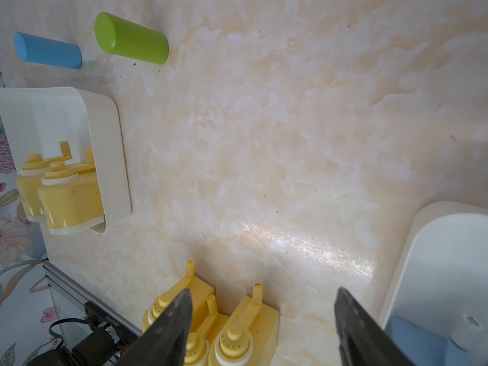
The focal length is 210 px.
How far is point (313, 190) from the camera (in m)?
0.195
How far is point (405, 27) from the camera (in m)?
0.142
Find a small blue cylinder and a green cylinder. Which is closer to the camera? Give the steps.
Small blue cylinder: at (36, 49), depth: about 25.8 cm
Green cylinder: at (125, 38), depth: about 19.0 cm
Compare the depths: 19.0 < 25.8
Closer: green cylinder
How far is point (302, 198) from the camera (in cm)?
20.2
